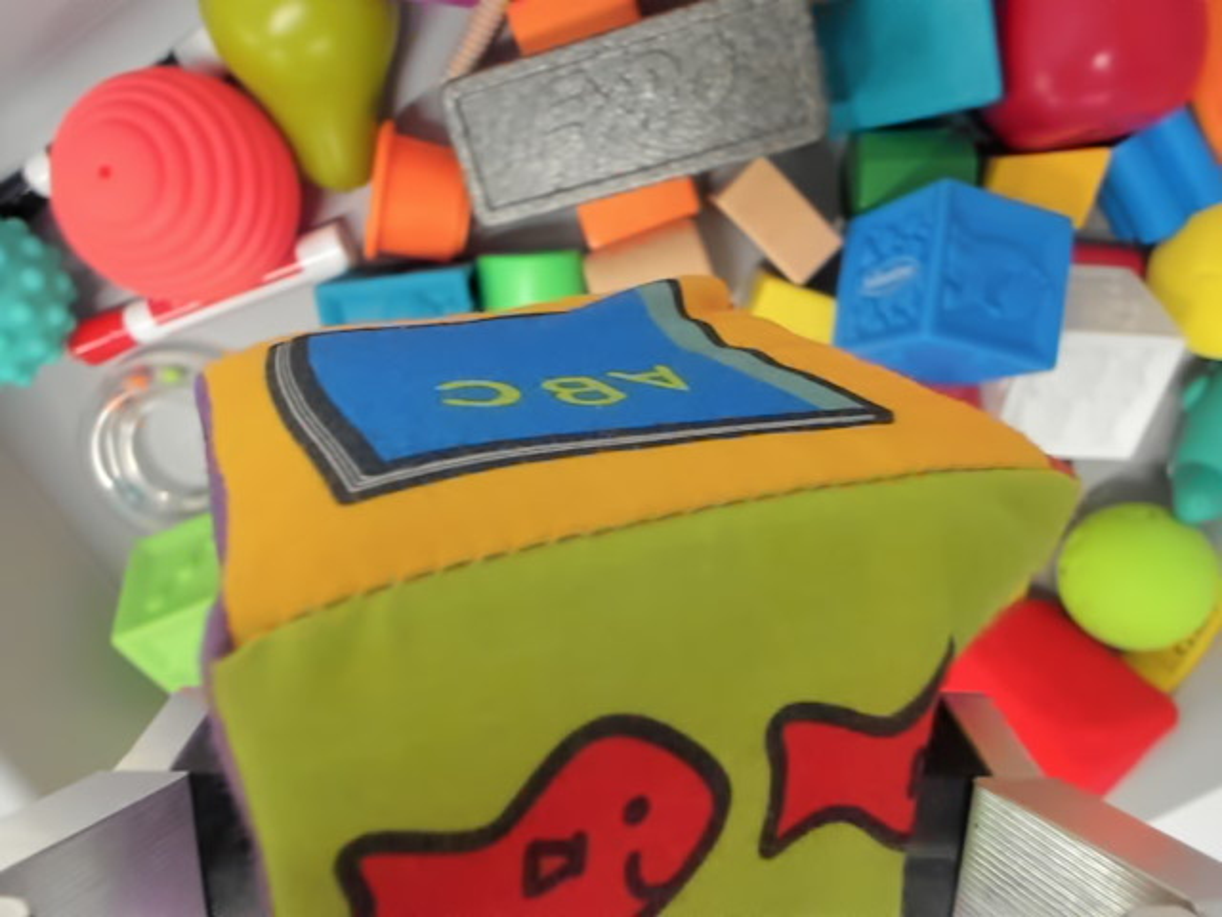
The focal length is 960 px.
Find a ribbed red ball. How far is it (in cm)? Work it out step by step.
Pixel: (176, 182)
Edges: (171, 66), (180, 307)
Apparent size = sqrt((180 - 171)^2 + (307 - 66)^2) = 241 px
Actual size ≈ 8.2 cm
Distance from the camera = focal length * actual size / apparent size = 960 * 8.2 / 241 = 32.7 cm
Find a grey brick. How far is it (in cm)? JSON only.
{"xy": [640, 106], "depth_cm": 32.5}
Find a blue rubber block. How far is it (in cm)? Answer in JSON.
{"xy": [951, 277], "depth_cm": 31.5}
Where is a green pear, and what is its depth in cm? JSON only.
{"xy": [316, 67], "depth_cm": 33.3}
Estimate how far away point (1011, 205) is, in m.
0.324
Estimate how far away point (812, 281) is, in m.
0.399
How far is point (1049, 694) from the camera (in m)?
0.380
